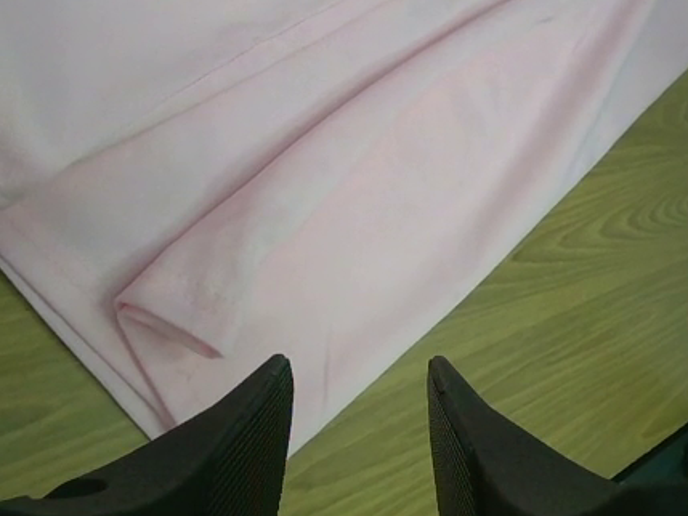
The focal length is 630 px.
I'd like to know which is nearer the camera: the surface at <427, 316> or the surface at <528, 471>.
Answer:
the surface at <528, 471>
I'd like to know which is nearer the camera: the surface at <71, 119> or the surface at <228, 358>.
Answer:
the surface at <71, 119>
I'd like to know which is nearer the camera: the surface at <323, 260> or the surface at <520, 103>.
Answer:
the surface at <323, 260>
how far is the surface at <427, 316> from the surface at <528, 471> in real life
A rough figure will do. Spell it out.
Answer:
twenty-three centimetres
